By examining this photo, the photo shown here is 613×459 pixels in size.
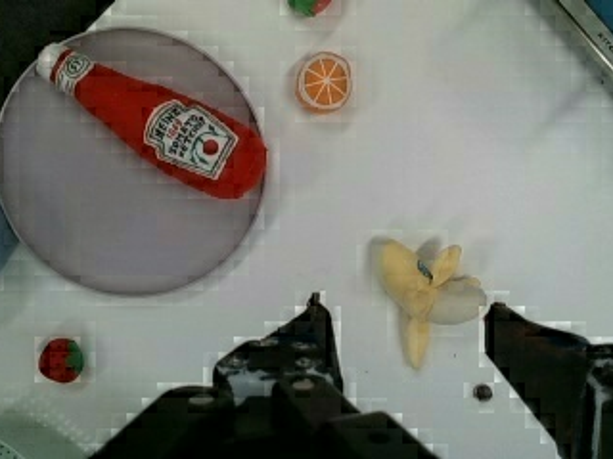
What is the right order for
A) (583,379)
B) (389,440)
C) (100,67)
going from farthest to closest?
(100,67) > (583,379) > (389,440)

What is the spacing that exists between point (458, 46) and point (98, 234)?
15.55 inches

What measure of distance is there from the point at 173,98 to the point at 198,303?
0.645ft

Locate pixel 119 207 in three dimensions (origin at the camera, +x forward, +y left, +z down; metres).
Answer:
(0.575, 0.182, -0.021)

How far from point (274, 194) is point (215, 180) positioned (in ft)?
0.27

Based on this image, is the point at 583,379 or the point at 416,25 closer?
the point at 583,379

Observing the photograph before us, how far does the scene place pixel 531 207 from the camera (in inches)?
22.75

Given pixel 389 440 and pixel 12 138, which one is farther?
pixel 12 138

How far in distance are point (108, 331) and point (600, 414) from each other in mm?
521

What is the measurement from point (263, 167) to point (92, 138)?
0.584 feet

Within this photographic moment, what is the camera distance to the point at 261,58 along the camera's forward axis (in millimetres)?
579

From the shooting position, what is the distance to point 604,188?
1.899 feet

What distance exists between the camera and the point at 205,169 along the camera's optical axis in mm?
502

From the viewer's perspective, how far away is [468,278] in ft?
1.87

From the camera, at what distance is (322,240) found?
576mm

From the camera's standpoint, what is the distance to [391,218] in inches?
22.70

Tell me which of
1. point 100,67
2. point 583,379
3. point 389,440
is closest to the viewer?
point 389,440

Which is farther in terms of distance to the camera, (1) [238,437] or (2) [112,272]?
(2) [112,272]

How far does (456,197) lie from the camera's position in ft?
1.89

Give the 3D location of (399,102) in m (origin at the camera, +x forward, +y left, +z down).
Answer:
(0.577, -0.091, -0.124)

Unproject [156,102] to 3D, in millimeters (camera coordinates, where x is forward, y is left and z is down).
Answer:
(511, 130, -110)

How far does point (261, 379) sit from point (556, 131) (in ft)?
1.78

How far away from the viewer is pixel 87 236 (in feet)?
1.88
